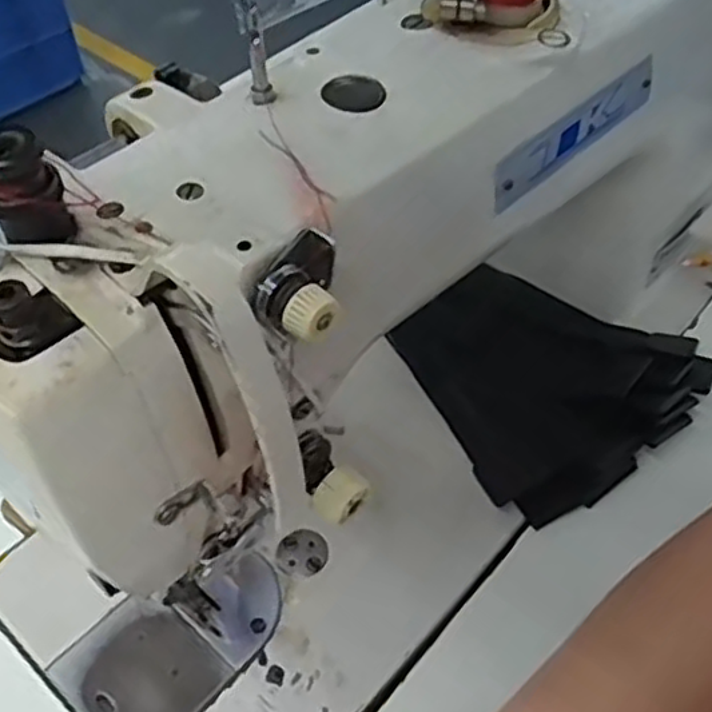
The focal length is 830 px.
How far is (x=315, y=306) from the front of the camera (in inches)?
8.45

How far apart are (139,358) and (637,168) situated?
0.301 m

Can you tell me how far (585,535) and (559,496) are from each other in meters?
0.022

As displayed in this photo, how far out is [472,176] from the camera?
0.279 metres

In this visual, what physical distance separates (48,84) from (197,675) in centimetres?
212.8

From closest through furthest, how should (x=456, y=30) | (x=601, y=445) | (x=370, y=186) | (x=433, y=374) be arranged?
(x=370, y=186), (x=456, y=30), (x=601, y=445), (x=433, y=374)

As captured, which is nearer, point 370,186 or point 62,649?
point 370,186

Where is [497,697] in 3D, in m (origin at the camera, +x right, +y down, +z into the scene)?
(0.061, 0.147, 0.360)

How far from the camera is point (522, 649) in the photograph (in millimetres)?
373

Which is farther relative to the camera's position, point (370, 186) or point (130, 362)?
point (370, 186)

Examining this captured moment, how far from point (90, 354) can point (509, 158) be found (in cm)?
16.1

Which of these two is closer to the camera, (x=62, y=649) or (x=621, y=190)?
(x=62, y=649)

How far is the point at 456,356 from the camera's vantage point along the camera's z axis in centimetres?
46.2

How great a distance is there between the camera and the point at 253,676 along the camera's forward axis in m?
0.367

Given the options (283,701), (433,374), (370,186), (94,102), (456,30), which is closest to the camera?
(370,186)

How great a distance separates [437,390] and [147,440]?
0.825 ft

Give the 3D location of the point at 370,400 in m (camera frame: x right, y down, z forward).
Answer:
(0.009, 0.024, 0.465)

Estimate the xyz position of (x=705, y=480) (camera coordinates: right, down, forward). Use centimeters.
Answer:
(18.1, 6.4, 42.3)

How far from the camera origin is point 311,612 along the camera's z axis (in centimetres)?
38.5

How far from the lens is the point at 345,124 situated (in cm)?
25.8

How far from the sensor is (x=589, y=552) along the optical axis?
40.3 cm

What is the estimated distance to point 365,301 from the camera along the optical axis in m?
0.265

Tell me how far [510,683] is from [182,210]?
25.5 centimetres
